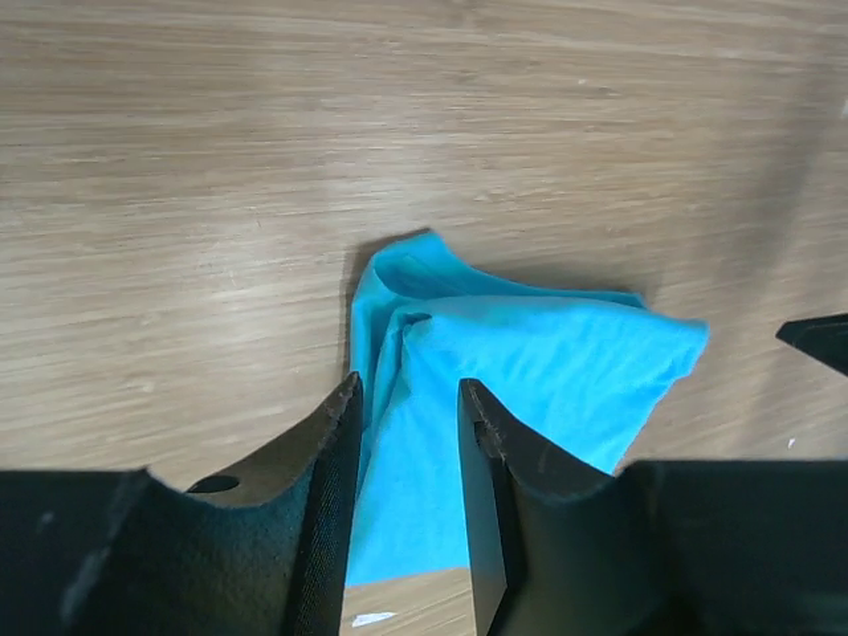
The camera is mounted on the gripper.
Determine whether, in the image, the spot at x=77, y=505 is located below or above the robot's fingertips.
below
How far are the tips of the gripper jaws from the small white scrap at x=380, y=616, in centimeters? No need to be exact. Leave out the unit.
32
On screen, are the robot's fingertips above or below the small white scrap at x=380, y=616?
above
